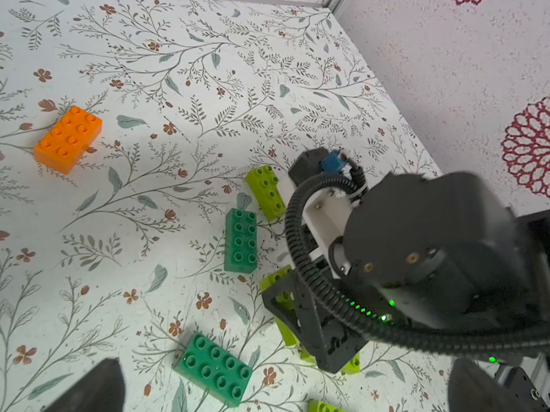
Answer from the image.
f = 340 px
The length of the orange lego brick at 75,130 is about 6.4 centimeters.
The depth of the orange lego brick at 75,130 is 34.8 centimeters.
